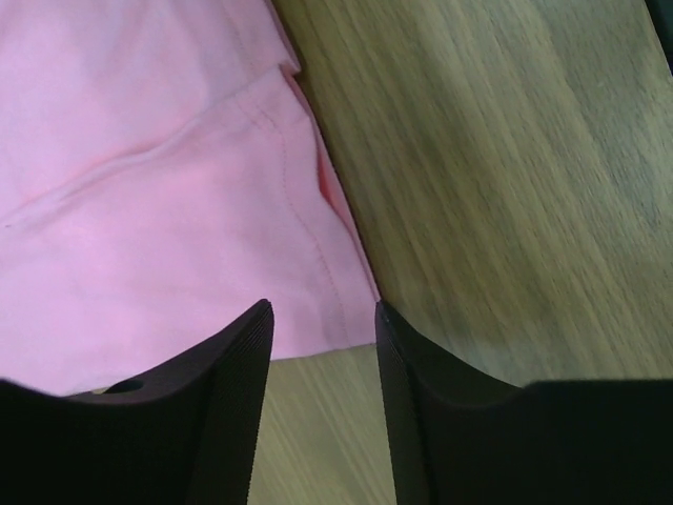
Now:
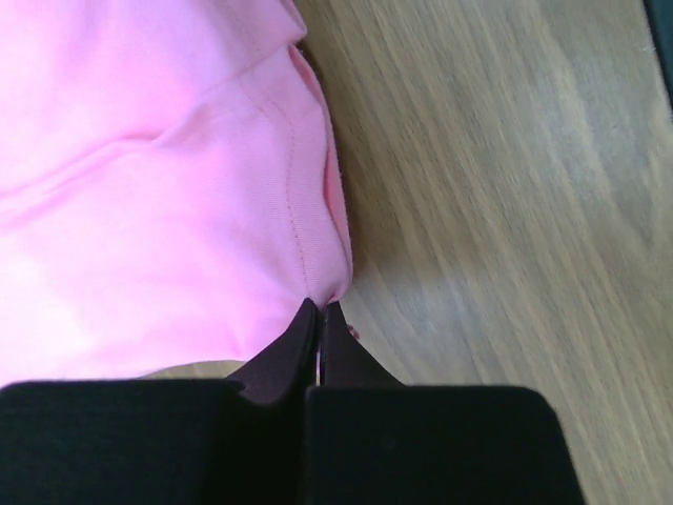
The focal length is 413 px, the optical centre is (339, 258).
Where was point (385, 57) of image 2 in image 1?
[348, 29]
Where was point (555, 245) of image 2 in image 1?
[541, 227]
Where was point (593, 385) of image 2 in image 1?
hidden
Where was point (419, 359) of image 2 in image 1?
hidden
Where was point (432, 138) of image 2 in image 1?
[399, 110]
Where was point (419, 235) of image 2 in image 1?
[391, 217]
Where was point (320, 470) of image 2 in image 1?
on the gripper
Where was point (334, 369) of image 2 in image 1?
on the gripper
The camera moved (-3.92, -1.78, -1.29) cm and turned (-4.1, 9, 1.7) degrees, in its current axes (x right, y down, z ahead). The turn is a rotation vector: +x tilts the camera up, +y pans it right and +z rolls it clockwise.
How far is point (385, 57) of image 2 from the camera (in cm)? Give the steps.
In image 1: (348, 29)
Lens distortion: small
Corrected for the turn = (348, 29) rotated by (4.1, -9, -1.7) degrees = (274, -13)
Parallax in x = 274 - 385 = -111 px
Pixels from centre = 274 - 339 = -65 px
Depth = (focal length * move right - pixels from centre * move ahead) / parallax = (413 * (-3.92) - (-65) * (-1.29)) / (-111) = (-1618.96 - 83.85) / (-111) = -1702.81 / (-111) = 15.3 cm
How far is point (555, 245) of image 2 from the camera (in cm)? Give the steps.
In image 1: (541, 227)
Lens distortion: small
Corrected for the turn = (541, 227) rotated by (4.1, -9, -1.7) degrees = (466, 195)
Parallax in x = 466 - 555 = -89 px
Pixels from centre = 466 - 339 = 127 px
Depth = (focal length * move right - pixels from centre * move ahead) / parallax = (413 * (-3.92) - 127 * (-1.29)) / (-89) = (-1618.96 - (-163.83)) / (-89) = -1455.13 / (-89) = 16.3 cm
